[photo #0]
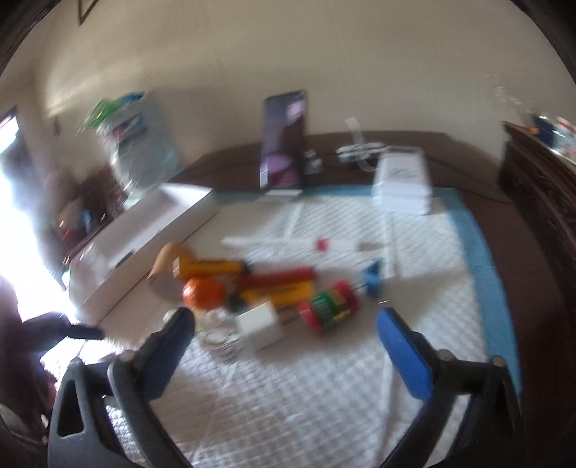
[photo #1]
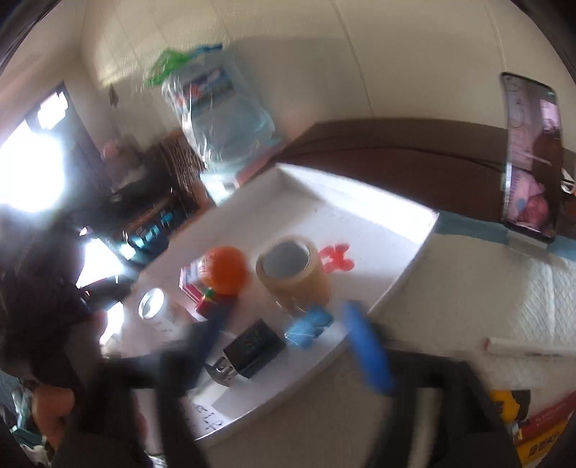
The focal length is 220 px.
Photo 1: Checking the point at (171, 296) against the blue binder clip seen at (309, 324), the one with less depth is the blue binder clip seen at (309, 324).
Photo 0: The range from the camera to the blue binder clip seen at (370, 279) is 16.2 cm.
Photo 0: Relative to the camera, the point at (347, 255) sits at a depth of 21.8 cm.
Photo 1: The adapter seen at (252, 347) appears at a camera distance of 14.9 cm.
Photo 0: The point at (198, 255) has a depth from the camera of 27.9 cm.
